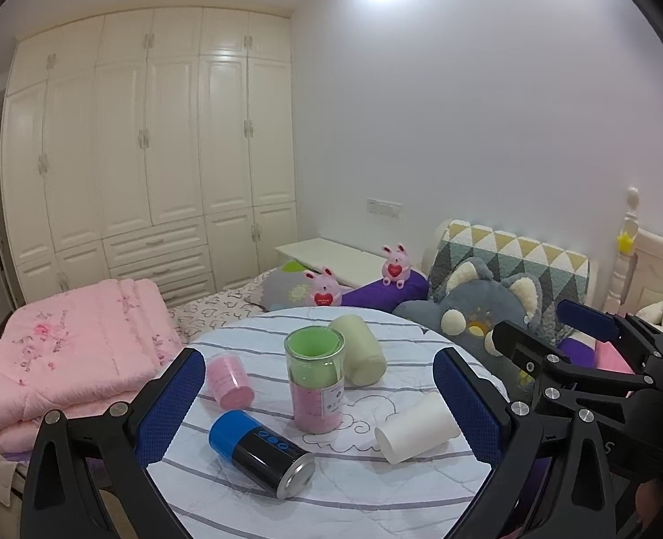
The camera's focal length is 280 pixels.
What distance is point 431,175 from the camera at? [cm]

126 cm.

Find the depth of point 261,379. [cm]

40 cm.

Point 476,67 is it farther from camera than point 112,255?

No.

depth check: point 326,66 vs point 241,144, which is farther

Point 241,144.

